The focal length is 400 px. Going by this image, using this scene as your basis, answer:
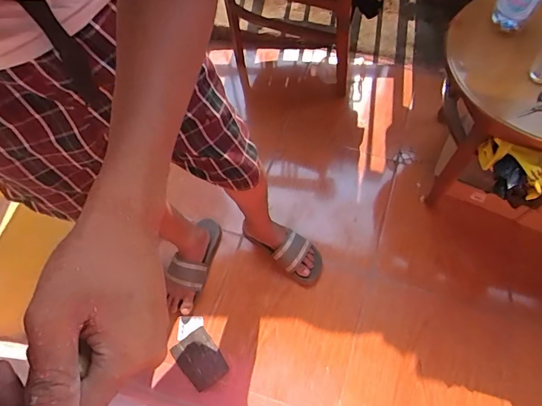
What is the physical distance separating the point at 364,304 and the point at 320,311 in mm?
131

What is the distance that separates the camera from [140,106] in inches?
10.81

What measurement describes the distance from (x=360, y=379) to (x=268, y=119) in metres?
0.976

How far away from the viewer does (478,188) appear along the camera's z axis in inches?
45.69

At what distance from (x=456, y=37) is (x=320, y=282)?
0.766 m

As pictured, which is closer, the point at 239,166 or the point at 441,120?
the point at 239,166

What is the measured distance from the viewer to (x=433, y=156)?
4.572 feet

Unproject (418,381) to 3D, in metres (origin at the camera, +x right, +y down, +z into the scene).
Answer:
(0.402, 0.484, 1.073)

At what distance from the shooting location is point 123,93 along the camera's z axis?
0.287m

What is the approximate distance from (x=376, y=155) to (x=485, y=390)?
786mm

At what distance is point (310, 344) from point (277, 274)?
229 millimetres

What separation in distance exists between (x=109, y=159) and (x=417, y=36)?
5.597 feet

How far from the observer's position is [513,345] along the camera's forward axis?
1.130 m

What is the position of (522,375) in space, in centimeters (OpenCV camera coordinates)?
(69.9, 48.0, 108.0)

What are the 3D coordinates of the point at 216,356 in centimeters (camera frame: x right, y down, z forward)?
(-15.0, 42.6, 113.2)

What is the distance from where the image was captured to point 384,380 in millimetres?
1082

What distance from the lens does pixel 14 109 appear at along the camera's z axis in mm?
525

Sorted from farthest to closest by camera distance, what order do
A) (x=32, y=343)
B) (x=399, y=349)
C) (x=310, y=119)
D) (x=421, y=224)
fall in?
1. (x=310, y=119)
2. (x=421, y=224)
3. (x=399, y=349)
4. (x=32, y=343)

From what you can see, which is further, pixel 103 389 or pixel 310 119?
pixel 310 119

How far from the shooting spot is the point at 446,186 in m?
1.270

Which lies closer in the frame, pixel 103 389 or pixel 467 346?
pixel 103 389

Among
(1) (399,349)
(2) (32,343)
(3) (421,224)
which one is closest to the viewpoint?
(2) (32,343)

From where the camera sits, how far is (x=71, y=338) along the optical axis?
0.211m
